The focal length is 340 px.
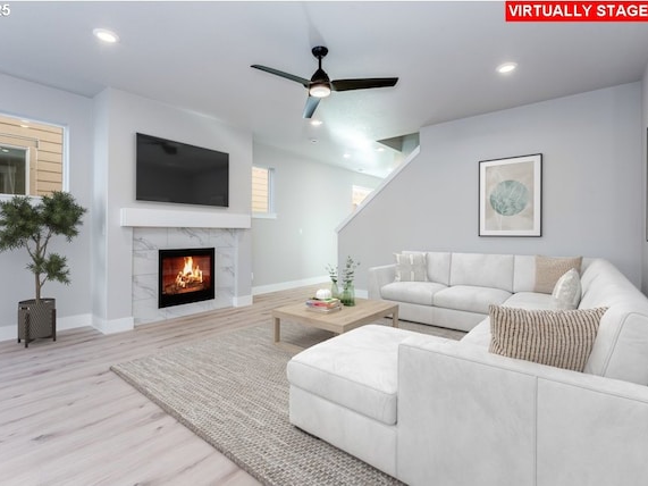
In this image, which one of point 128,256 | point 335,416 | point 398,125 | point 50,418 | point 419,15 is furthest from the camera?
point 398,125

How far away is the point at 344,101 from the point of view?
421 centimetres

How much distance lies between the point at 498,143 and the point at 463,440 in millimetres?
4295

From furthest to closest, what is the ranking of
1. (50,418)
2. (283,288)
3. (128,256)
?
(283,288) → (128,256) → (50,418)

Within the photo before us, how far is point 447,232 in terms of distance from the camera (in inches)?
198

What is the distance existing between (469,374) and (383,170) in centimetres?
808

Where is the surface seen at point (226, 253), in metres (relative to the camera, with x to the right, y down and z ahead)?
(-1.50, 0.16, 5.24)

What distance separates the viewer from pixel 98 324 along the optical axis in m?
3.99

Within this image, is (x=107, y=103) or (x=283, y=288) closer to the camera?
(x=107, y=103)

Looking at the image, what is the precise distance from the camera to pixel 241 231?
5.36 meters

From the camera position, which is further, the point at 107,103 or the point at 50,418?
the point at 107,103

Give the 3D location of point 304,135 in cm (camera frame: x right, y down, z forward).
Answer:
(-32, -178, 568)

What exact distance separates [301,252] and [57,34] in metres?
5.15

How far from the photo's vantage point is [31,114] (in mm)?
3698

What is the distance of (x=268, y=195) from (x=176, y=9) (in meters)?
4.25

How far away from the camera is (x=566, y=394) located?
1.11 metres

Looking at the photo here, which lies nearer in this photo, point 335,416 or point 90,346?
point 335,416

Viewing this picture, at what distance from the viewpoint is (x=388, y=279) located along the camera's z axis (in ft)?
15.3

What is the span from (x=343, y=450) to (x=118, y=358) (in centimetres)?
237

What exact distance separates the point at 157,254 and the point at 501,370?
420cm

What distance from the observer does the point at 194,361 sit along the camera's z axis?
2.96m

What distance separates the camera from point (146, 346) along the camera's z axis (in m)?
3.38

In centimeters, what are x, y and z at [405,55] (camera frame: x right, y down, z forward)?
(74, -170, 311)
